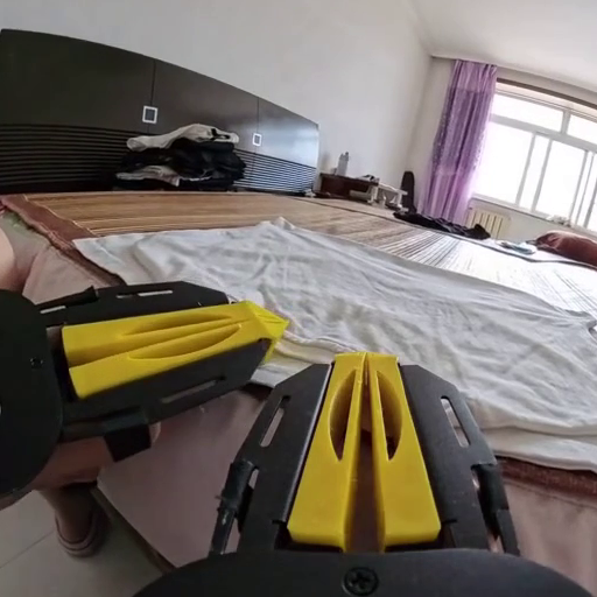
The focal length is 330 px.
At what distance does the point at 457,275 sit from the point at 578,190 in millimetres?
4525

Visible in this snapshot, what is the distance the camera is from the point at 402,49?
124.81 inches

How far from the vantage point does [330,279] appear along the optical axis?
0.428 m

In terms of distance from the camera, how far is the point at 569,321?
1.265 ft

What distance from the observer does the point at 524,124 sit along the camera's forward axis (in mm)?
3458

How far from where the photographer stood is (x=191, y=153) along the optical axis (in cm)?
121.6

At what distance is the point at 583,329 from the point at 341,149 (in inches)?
120.45

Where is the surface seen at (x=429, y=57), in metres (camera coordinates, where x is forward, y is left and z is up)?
(3.726, -1.658, 3.462)

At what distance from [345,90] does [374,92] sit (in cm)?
57.5

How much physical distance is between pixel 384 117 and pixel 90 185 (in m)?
3.236

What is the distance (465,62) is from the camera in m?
3.520

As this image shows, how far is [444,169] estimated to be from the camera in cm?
399.0

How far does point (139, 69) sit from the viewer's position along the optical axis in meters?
1.329

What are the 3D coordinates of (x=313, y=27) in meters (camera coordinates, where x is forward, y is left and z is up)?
(2.110, -0.001, 2.115)

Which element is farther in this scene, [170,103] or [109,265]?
[170,103]

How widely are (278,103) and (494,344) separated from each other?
8.043 feet

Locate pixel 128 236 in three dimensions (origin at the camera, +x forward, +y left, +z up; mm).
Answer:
(455, 250, 91)

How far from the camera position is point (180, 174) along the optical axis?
1209 millimetres

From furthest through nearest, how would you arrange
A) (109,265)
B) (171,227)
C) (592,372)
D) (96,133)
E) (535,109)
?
(535,109), (96,133), (171,227), (109,265), (592,372)

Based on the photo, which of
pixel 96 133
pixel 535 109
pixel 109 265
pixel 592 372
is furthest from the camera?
pixel 535 109

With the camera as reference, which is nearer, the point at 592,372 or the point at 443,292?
the point at 592,372

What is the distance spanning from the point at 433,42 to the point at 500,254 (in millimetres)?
4219

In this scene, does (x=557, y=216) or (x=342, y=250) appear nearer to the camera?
(x=342, y=250)
